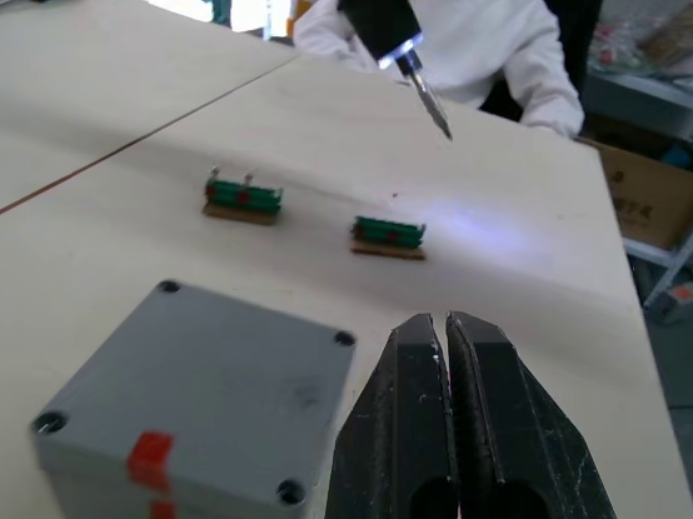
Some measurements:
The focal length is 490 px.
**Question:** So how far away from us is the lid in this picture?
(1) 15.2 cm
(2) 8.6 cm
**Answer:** (1)

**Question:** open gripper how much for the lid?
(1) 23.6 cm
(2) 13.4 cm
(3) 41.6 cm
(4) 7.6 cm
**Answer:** (4)

